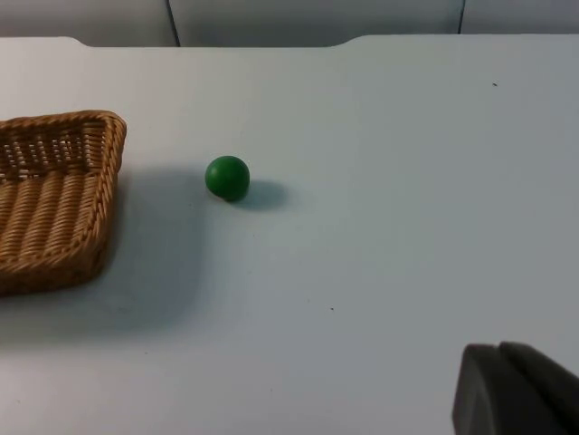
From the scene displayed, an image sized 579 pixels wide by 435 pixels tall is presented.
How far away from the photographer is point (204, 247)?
20.43 inches

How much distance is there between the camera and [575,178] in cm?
54.2

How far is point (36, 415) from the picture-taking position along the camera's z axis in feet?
1.39

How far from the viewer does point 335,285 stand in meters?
0.48

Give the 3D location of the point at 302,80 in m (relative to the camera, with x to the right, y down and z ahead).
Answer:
(0.017, -0.191, 0.689)

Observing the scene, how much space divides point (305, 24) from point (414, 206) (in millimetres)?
394

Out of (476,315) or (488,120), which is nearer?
(476,315)

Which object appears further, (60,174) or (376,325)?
(60,174)

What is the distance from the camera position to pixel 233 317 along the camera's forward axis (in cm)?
46.5

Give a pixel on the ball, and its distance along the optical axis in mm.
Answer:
(226,177), 533 mm

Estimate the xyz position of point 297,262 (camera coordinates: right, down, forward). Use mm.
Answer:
(8, 26, 499)

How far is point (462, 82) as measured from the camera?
66.1 cm

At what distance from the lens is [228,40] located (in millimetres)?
818

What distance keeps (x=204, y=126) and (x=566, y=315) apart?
16.60 inches

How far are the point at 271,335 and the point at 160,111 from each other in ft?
1.14

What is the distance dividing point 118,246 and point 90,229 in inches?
2.29

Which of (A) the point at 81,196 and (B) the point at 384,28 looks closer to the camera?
(A) the point at 81,196

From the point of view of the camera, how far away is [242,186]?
54.2cm
